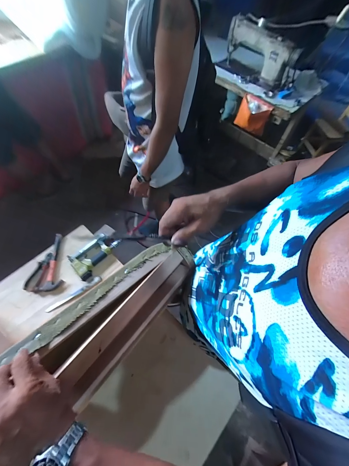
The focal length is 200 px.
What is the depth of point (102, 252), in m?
0.880
